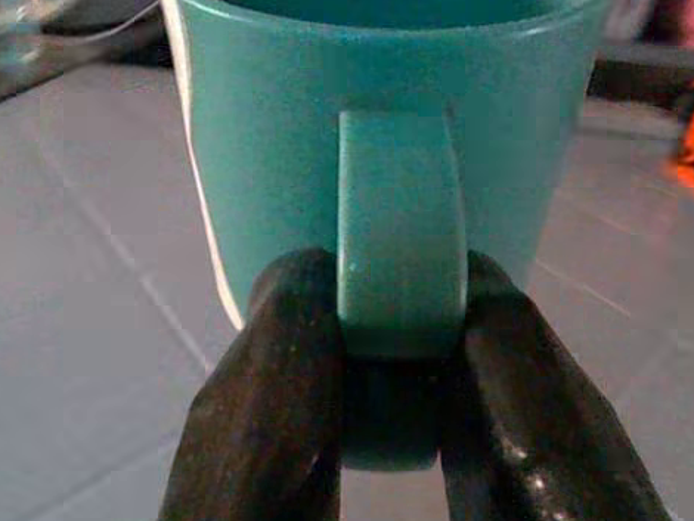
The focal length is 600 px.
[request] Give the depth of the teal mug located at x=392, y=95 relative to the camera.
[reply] 83 mm
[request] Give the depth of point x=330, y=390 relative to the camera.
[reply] 63 mm
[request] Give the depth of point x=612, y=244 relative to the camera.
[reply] 401 mm
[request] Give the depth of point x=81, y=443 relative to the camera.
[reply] 216 mm
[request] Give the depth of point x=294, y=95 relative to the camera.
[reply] 86 mm
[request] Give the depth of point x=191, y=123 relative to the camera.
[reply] 111 mm
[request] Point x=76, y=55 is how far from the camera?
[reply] 695 mm
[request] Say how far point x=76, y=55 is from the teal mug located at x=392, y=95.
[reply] 727 mm
